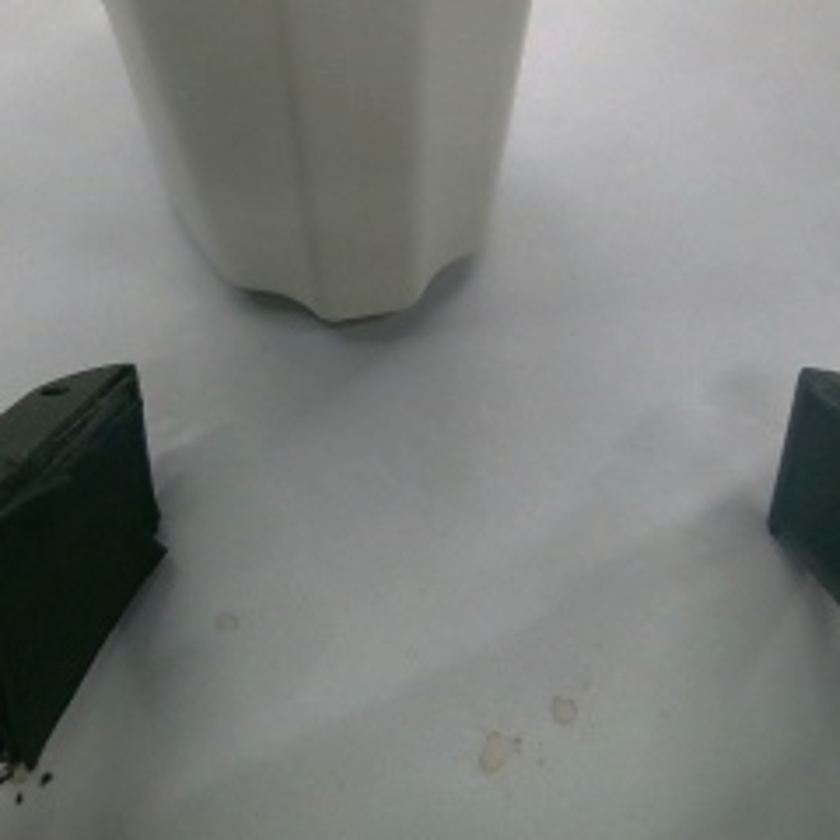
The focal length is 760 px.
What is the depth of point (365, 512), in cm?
10.2
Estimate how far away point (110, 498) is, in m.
0.079
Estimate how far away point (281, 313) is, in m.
0.116
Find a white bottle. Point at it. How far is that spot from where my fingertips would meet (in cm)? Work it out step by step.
Where the fingertips would meet: pixel (484, 433), depth ≈ 11.2 cm
White bottle: pixel (327, 103), depth ≈ 7.8 cm
Forward = object depth − fingertip depth = 7.8 − 11.2 = -3.4 cm
Right of the fingertips ≈ -1.9 cm
Down from the fingertips ≈ -3.5 cm
Distance = √(forward² + right² + down²) = √((-3.4)² + (-1.9)² + (-3.5)²) = 5.2 cm
